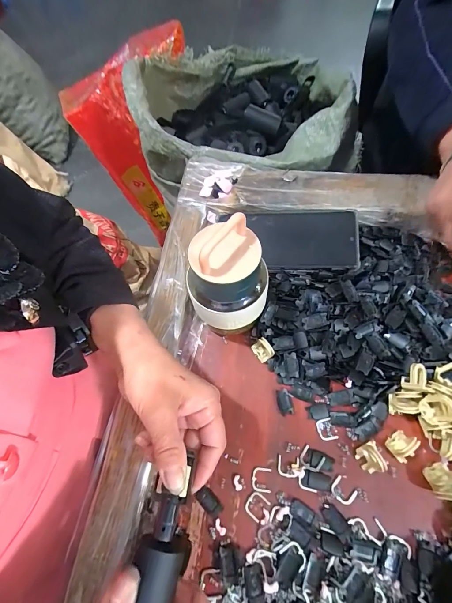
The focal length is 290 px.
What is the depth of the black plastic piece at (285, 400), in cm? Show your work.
Endpoints: (281, 389), (286, 415)
True span ≈ 2.6 cm
Span in pixels = √((286 − 281)² + (415 − 389)²) = 26 px
Distance from the camera = focal length × true span / span in pixels = 290 × 2.6 / 26 = 29.0 cm
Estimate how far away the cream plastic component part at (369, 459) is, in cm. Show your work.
Endpoints: (367, 442), (384, 472)
True span ≈ 3.1 cm
Span in pixels = √((384 − 367)² + (472 − 442)²) = 34 px
Distance from the camera = focal length × true span / span in pixels = 290 × 3.1 / 34 = 26.4 cm
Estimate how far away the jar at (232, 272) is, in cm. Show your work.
Endpoints: (235, 212), (235, 331)
True span ≈ 10.8 cm
Span in pixels = 331 − 212 = 119 px
Distance from the camera = focal length × true span / span in pixels = 290 × 10.8 / 119 = 26.3 cm
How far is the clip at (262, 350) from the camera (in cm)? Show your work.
Endpoints: (257, 340), (271, 358)
True span ≈ 2.4 cm
Span in pixels = √((271 − 257)² + (358 − 340)²) = 23 px
Distance from the camera = focal length × true span / span in pixels = 290 × 2.4 / 23 = 30.3 cm
